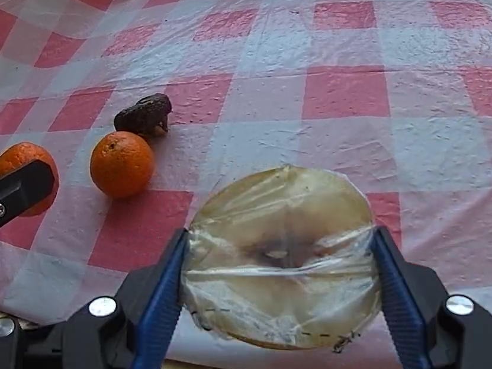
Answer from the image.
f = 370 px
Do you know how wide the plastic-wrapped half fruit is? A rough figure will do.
6 cm
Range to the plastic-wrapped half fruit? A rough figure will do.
10 cm
